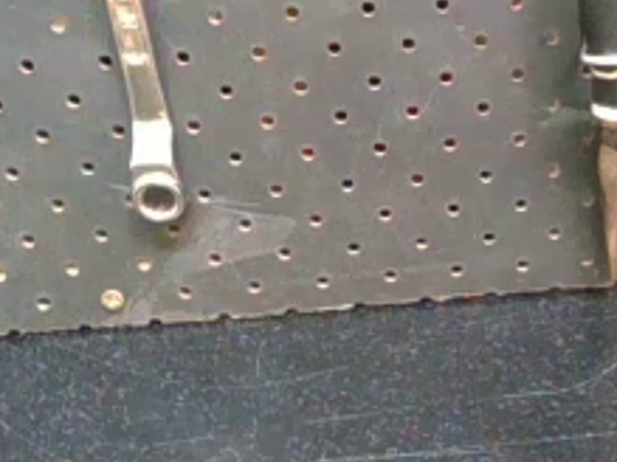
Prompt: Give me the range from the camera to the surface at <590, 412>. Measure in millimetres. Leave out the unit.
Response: 303

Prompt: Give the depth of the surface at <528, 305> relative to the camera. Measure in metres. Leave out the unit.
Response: 0.355

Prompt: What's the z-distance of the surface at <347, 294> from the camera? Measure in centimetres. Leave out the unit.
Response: 36.5

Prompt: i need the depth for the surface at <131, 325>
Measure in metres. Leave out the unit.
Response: 0.377

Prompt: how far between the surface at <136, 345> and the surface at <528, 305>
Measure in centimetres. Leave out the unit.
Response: 14.9

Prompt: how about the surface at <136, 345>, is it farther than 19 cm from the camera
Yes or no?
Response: yes

